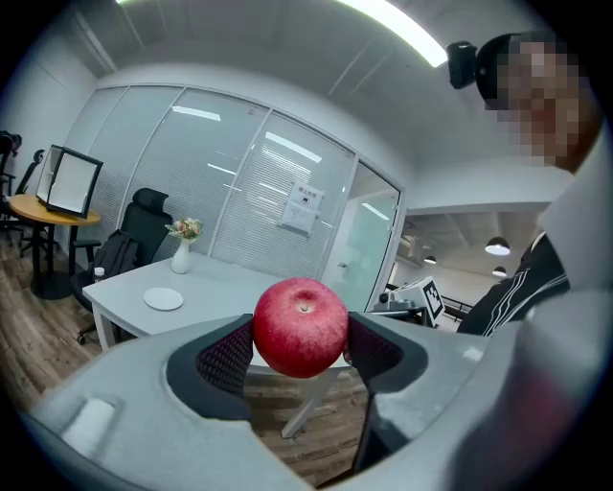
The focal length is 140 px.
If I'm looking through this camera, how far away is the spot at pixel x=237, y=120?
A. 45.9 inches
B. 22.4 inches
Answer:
A
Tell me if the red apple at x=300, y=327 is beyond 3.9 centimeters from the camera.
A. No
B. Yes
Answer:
B
